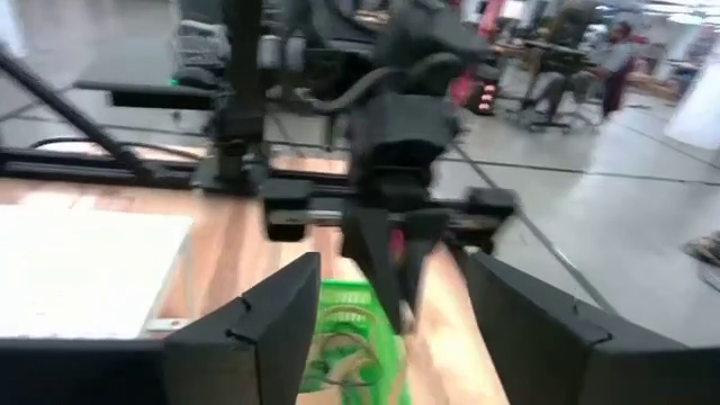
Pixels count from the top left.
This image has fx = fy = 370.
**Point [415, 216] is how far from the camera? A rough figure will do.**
25 centimetres

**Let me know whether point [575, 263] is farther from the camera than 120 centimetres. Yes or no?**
Yes

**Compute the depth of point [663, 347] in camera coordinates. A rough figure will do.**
6 centimetres

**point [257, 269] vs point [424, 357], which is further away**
Point [257, 269]

